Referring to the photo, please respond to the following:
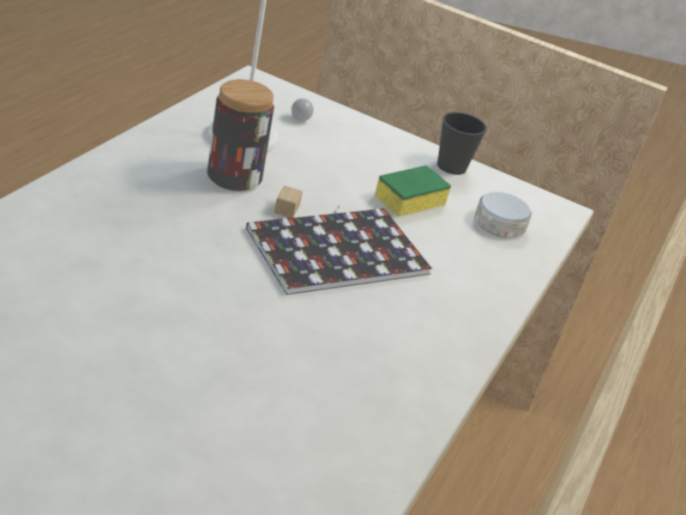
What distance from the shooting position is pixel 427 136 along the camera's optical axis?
2.077 metres

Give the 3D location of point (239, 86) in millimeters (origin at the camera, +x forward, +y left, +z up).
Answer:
(1377, 151, 249)

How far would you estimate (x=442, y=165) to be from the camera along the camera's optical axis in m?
1.594

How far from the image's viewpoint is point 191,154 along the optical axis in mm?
1485

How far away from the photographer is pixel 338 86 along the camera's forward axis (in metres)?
2.126

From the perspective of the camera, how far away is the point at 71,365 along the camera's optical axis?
1.070 metres

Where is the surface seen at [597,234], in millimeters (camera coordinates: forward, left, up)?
(1994, -537, 48)

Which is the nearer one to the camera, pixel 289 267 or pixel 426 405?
pixel 426 405

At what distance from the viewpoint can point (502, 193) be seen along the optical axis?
4.934 feet

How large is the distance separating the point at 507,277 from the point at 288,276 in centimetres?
33.3

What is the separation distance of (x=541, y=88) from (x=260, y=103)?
0.772 m

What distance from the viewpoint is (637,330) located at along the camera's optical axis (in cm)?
83.3

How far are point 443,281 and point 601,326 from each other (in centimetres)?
142.5

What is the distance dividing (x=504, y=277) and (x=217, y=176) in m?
0.451

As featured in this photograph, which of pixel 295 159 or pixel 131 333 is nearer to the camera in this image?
pixel 131 333

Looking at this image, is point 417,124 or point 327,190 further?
point 417,124

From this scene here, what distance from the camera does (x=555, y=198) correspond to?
62.81 inches

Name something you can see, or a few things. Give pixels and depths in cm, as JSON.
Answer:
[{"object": "ball", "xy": [302, 109], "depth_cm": 161.6}, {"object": "sponge", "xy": [412, 190], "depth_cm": 145.3}, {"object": "can", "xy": [502, 215], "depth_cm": 145.0}, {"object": "block", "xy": [288, 202], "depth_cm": 137.9}]
